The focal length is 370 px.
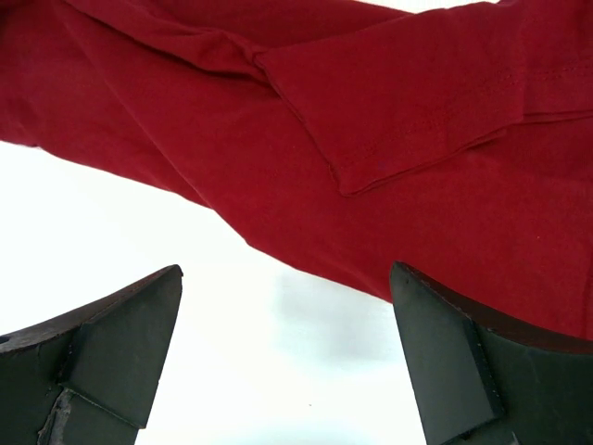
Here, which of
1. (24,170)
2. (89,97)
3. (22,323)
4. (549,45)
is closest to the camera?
(549,45)

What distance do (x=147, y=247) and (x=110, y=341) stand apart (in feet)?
0.762

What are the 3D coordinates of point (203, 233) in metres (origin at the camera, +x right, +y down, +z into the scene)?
(-0.075, 0.006, 0.289)

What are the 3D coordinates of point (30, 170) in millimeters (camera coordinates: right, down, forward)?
(-248, -51, 335)

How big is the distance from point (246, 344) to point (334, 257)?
0.122 m

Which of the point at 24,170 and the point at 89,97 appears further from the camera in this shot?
the point at 24,170

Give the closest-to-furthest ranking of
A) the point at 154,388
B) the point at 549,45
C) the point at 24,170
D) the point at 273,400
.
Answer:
the point at 154,388 < the point at 549,45 < the point at 273,400 < the point at 24,170

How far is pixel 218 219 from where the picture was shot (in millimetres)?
282

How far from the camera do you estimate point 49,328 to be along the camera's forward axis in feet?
0.275

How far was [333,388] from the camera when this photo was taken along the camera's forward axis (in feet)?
0.932

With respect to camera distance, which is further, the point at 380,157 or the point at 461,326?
the point at 380,157

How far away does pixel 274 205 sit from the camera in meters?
0.233

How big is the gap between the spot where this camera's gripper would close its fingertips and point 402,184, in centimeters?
9.0

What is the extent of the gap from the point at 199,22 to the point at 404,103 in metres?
0.146

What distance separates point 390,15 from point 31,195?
346 millimetres

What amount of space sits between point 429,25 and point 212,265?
220mm

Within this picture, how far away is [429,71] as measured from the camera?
188mm

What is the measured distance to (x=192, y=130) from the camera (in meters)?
0.238

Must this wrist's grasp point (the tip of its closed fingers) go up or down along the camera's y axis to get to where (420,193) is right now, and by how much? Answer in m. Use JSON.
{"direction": "up", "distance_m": 0.036}

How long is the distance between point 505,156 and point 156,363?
182mm

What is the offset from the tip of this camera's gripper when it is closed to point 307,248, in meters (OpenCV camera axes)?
(0.011, -0.004, 0.089)

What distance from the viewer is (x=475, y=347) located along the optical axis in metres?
0.078

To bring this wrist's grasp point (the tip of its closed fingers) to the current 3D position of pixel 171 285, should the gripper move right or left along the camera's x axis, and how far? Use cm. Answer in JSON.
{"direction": "left", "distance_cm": 4.2}

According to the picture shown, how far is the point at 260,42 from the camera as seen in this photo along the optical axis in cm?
22.9

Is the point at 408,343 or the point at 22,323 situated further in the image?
the point at 22,323

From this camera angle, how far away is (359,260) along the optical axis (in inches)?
8.80

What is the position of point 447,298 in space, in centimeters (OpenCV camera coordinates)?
(4.2, 2.1, 10.3)
